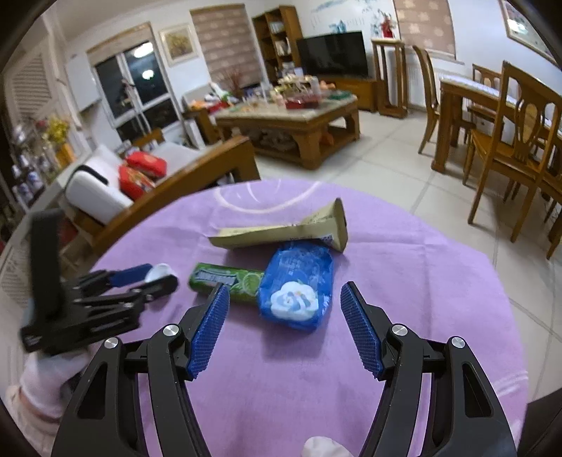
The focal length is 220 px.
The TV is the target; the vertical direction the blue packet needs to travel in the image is up.
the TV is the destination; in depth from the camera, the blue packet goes farther
